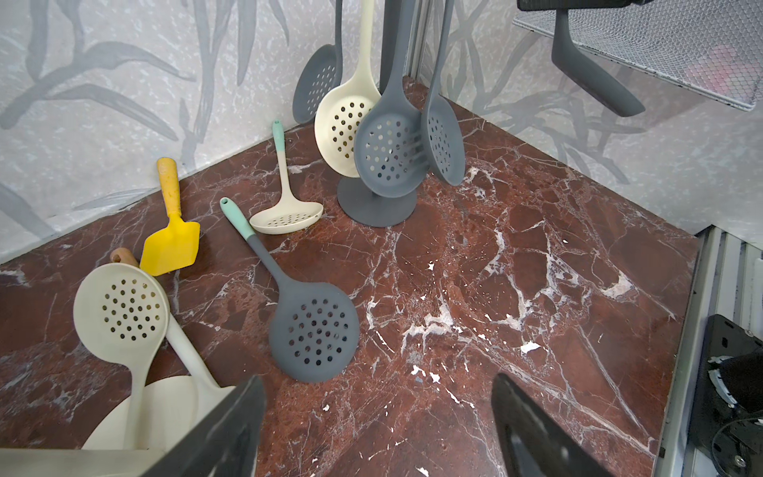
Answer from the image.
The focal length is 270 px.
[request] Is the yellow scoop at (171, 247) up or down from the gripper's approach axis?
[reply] Down.
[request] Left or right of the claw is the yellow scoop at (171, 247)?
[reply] Left.
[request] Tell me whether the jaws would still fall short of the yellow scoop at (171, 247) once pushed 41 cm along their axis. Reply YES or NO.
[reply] NO.
